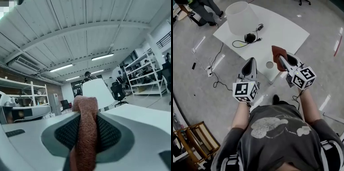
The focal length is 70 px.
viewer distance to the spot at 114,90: 2.83 metres
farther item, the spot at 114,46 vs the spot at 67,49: The spot at 114,46
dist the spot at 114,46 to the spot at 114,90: 2.19 metres
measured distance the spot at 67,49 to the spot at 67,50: 0.07 metres
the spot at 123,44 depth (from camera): 2.90 metres
